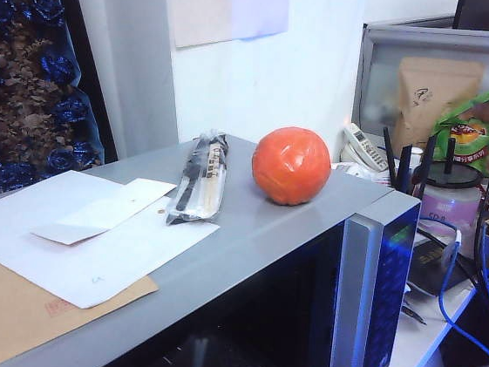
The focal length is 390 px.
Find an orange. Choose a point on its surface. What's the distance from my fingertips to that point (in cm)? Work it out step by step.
Where the fingertips would meet: at (200, 343), depth: about 9.5 cm
Orange: at (292, 165), depth: about 35.2 cm
Forward = object depth - fingertip depth = 35.2 - 9.5 = 25.7 cm
Right of the fingertips: about 5.7 cm
Down from the fingertips: about -5.5 cm
Total distance = sqrt(forward^2 + right^2 + down^2) = sqrt(25.7^2 + 5.7^2 + (-5.5)^2) = 26.9 cm
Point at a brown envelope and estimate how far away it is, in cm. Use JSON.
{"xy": [6, 315], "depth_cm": 25.5}
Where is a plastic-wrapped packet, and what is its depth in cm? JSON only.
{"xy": [199, 175], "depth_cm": 42.9}
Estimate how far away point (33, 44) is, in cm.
57.3
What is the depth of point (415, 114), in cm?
101.7
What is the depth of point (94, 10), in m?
0.714
